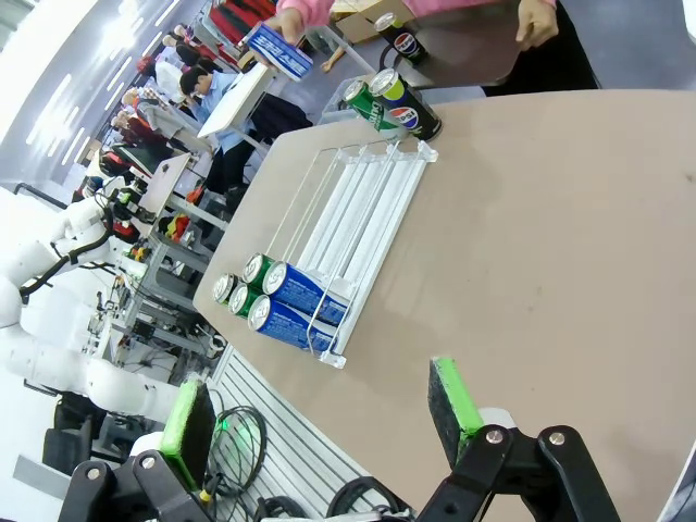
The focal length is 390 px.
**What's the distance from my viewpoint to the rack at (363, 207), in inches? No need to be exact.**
about 28in

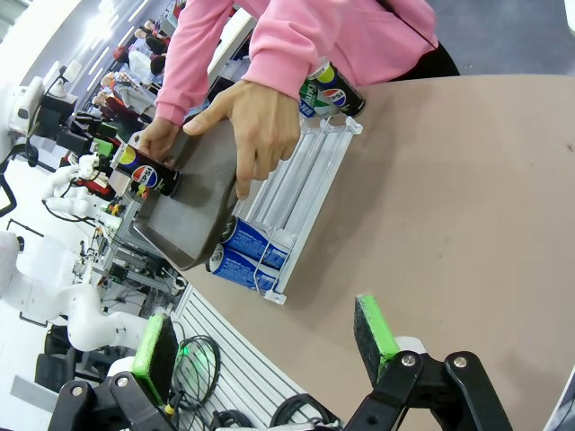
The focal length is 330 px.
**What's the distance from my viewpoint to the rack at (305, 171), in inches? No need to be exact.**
about 27in

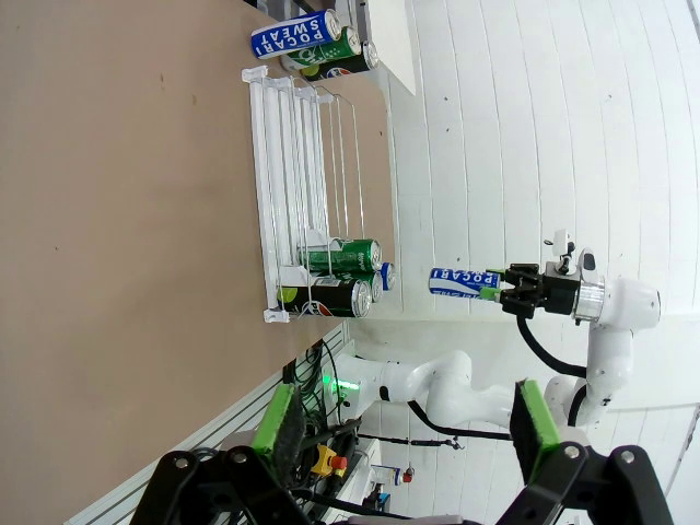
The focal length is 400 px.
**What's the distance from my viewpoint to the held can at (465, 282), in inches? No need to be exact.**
about 28in

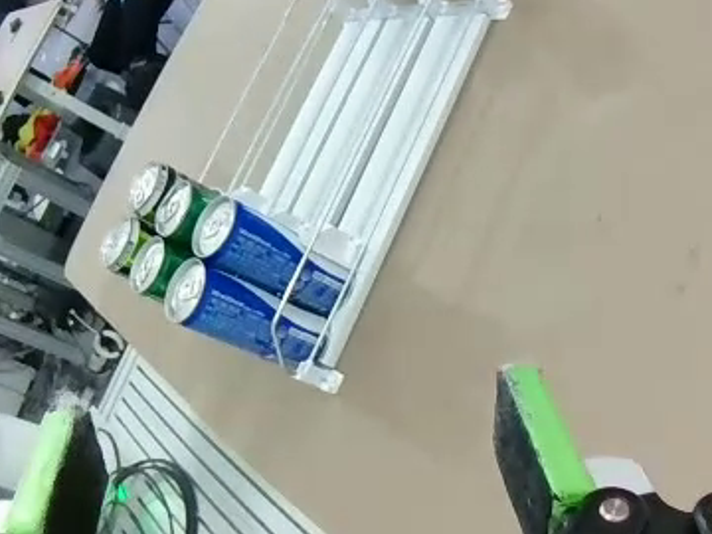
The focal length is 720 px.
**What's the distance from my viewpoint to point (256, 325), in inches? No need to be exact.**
about 22in

